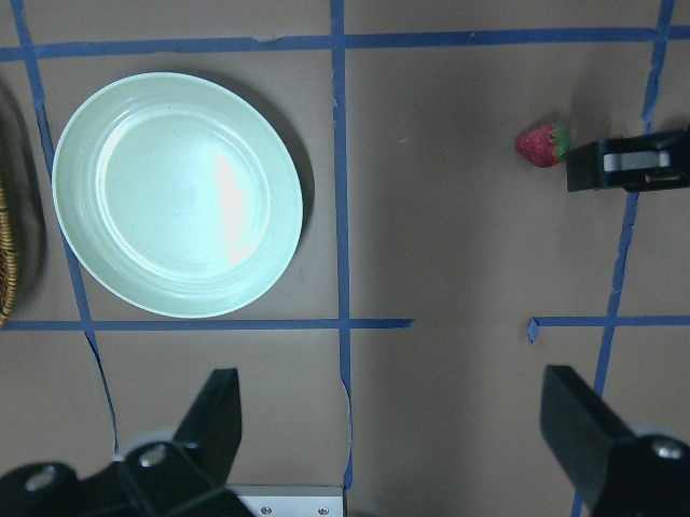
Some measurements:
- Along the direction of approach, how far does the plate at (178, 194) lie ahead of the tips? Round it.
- approx. 0.27m
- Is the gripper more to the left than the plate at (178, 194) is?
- no
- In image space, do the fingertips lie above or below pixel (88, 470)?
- above
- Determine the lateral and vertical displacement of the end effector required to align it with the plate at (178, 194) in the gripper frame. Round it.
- 0.16m left; 0.04m up
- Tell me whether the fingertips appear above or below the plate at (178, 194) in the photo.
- below
